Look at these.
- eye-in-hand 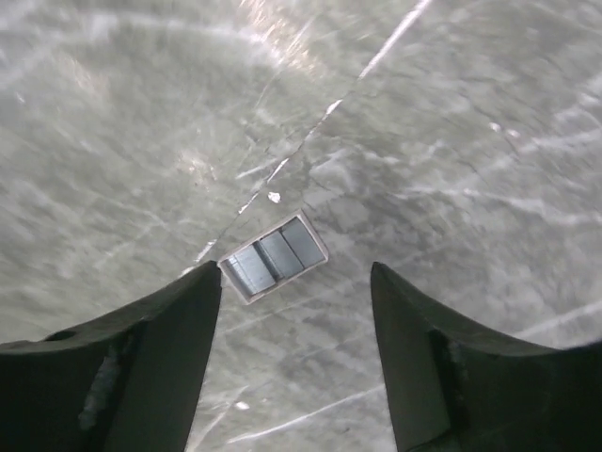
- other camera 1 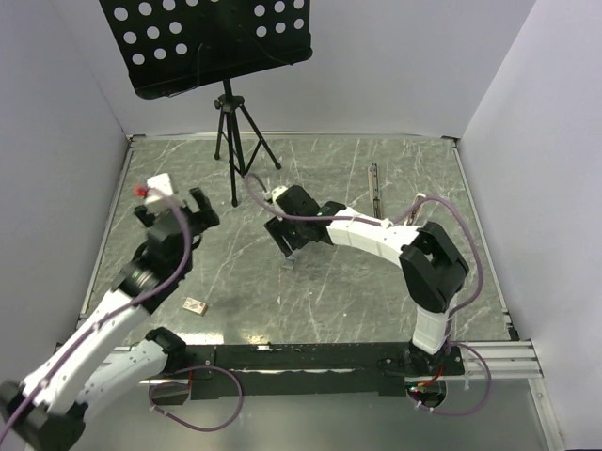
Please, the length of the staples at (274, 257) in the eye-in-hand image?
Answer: about 5.6 centimeters
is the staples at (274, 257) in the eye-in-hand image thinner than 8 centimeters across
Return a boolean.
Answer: true
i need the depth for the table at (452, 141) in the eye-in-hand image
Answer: about 19.4 centimeters
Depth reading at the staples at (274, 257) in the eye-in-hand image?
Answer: about 20.6 centimeters
